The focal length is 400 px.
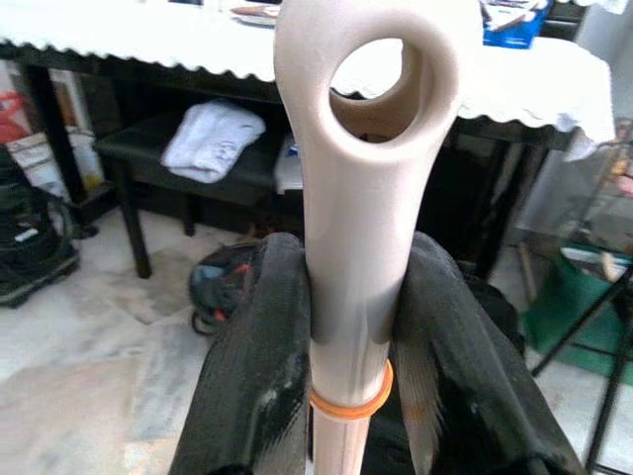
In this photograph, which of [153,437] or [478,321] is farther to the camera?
[153,437]

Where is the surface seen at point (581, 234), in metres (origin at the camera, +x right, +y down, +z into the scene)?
(0.750, -0.005, 1.148)

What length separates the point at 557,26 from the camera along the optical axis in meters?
0.86

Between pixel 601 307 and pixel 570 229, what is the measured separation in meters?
0.49

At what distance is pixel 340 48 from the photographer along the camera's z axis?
5.7 cm

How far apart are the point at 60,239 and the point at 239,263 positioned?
612mm

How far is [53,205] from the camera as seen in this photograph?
1.14m

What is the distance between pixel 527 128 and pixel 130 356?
102.8 centimetres

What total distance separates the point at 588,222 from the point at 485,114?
0.62 metres

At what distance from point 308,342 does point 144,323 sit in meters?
1.16

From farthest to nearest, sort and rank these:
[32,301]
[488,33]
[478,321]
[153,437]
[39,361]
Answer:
1. [32,301]
2. [39,361]
3. [153,437]
4. [488,33]
5. [478,321]

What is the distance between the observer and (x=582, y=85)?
26.69 inches

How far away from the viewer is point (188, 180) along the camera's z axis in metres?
0.95

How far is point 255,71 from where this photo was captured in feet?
2.69

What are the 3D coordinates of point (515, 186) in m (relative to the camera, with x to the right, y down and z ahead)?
(0.446, -0.112, 0.912)

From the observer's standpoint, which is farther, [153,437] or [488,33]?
[153,437]

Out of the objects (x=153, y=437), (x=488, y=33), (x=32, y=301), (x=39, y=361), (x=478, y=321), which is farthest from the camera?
(x=32, y=301)

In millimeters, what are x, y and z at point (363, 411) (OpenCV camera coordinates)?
(12, 47, 109)

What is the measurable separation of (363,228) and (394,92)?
23 mm

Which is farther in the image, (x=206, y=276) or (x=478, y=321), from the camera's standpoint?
(x=206, y=276)

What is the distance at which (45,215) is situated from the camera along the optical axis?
108.3 cm

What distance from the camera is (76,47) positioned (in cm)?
90.4

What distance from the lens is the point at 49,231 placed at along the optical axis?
110.2cm
